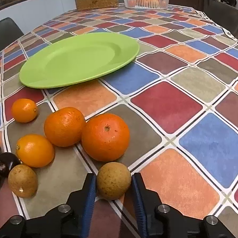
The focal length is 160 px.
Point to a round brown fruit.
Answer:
(114, 184)

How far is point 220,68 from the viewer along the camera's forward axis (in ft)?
0.81

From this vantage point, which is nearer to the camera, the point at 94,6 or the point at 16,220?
the point at 16,220

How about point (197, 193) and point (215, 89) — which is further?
point (215, 89)

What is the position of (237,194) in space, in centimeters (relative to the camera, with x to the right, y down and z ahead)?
(10.7, 6.3, 10.5)

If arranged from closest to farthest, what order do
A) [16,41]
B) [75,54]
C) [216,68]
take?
[216,68] → [75,54] → [16,41]

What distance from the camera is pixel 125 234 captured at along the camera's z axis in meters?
0.10

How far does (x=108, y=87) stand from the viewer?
0.708 feet

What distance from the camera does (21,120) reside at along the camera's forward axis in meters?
0.17

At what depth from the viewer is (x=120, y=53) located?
0.867ft

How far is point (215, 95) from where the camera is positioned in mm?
195

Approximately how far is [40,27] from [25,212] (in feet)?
2.81

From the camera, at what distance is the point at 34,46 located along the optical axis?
1.380 ft

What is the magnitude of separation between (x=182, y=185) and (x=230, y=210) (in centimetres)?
5.2

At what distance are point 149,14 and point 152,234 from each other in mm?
741

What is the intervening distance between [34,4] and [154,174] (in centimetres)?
178.1

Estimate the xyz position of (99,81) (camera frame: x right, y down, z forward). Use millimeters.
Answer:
(-27, -55, 229)

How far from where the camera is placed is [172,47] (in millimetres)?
305
